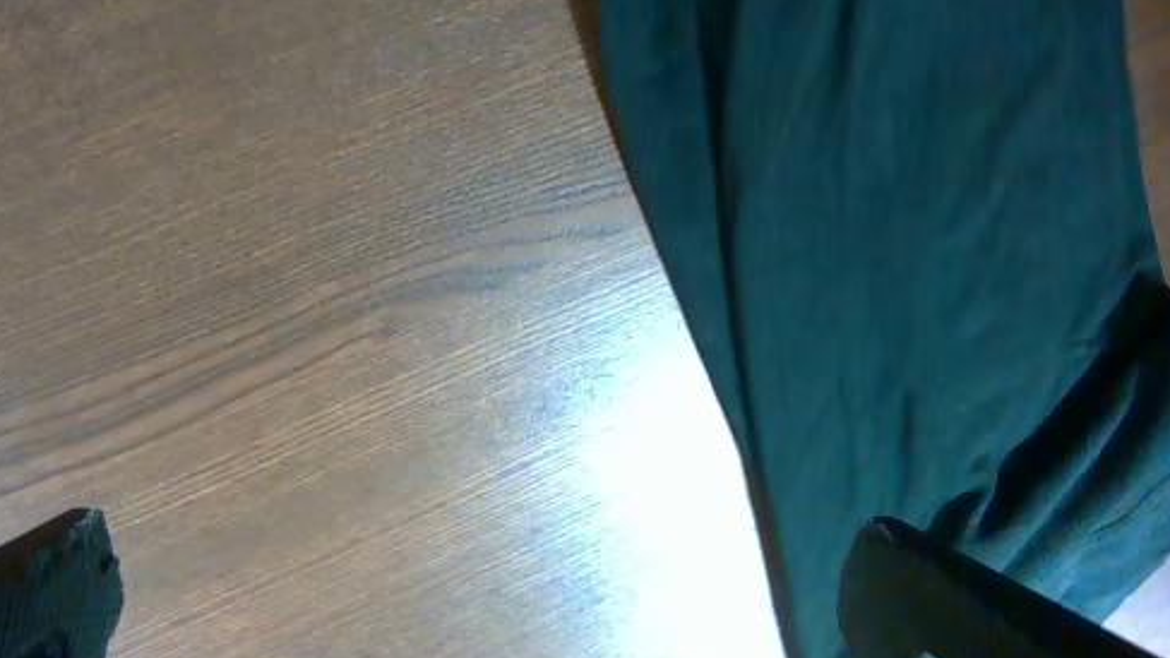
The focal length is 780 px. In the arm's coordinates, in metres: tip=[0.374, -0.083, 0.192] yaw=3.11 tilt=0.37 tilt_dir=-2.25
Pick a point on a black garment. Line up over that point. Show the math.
Black garment: at (974, 378)
Spot straight below the gripper: (357, 287)
Gap right in the picture ≈ 0.264 m
Gap up in the picture ≈ -0.045 m
Picture right, in the arm's axes = (cos(yaw), sin(yaw)) = (cos(3.11), sin(3.11)) = (-1.000, 0.032)
Picture up, in the arm's axes = (-sin(yaw), cos(yaw)) = (-0.032, -1.000)
Move = gap right · picture right + gap up · picture up = 0.264 · (-1.000, 0.032) + (-0.045) · (-0.032, -1.000) = (-0.263, 0.053) m
Goal = tip + move = (0.374, -0.083) + (-0.263, 0.053) = (0.111, -0.030) m
Distance to move = √((-0.263)² + 0.053²) = 0.268 m
Lined up already (within 0.02 m)? 0.268 ≥ 0.02, so no
